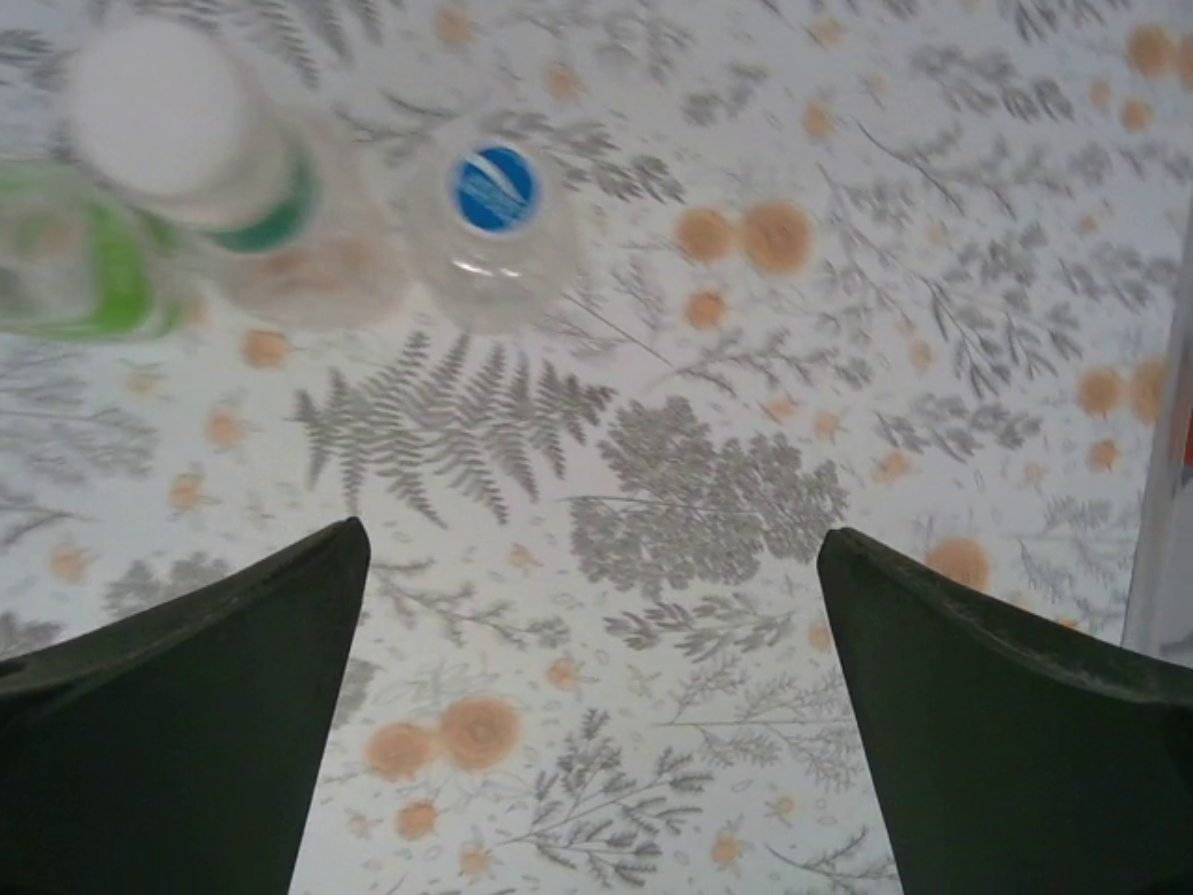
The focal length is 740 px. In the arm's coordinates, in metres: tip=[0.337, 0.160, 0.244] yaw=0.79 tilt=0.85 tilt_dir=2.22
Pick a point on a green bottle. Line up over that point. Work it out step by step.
Green bottle: at (66, 271)
Spot straight below the gripper: (529, 466)
Error right in the picture: about -0.212 m
Error up in the picture: about 0.092 m
Picture right, in the arm's axes = (cos(yaw), sin(yaw)) = (cos(0.79), sin(0.79)) = (0.704, 0.710)
Picture up, in the arm's axes = (-sin(yaw), cos(yaw)) = (-0.710, 0.704)
Move = error right * picture right + error up * picture up = -0.212 * (0.704, 0.710) + 0.092 * (-0.710, 0.704) = (-0.215, -0.086) m
New position = tip + move = (0.337, 0.160) + (-0.215, -0.086) = (0.122, 0.074) m
Distance to move = sqrt((-0.215)^2 + (-0.086)^2) = 0.232 m
Lined up to begin with (within 0.02 m)? 0.232 >= 0.02, so no
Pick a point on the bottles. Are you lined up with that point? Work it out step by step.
Bottles: at (494, 187)
Spot straight below the gripper: (529, 466)
Error right in the picture: about -0.019 m
Error up in the picture: about 0.091 m
Picture right, in the arm's axes = (cos(yaw), sin(yaw)) = (cos(0.79), sin(0.79)) = (0.704, 0.710)
Picture up, in the arm's axes = (-sin(yaw), cos(yaw)) = (-0.710, 0.704)
Move = error right * picture right + error up * picture up = -0.019 * (0.704, 0.710) + 0.091 * (-0.710, 0.704) = (-0.078, 0.051) m
New position = tip + move = (0.337, 0.160) + (-0.078, 0.051) = (0.259, 0.211) m
Distance to move = sqrt((-0.078)^2 + 0.051^2) = 0.093 m
Lined up (within 0.02 m)? 0.093 >= 0.02, so no
